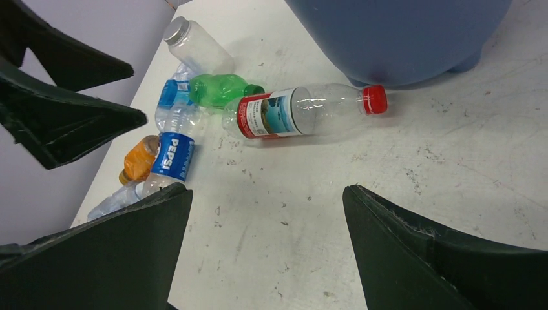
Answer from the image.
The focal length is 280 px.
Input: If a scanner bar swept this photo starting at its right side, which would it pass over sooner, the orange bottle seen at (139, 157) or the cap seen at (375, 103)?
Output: the cap
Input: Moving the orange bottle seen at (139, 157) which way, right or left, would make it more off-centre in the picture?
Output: left
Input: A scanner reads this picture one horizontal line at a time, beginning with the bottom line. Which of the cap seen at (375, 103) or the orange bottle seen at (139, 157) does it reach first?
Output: the orange bottle
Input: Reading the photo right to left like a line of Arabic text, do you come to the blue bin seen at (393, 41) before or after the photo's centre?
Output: before
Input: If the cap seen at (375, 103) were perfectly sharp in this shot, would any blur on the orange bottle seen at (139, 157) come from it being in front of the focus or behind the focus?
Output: behind the focus
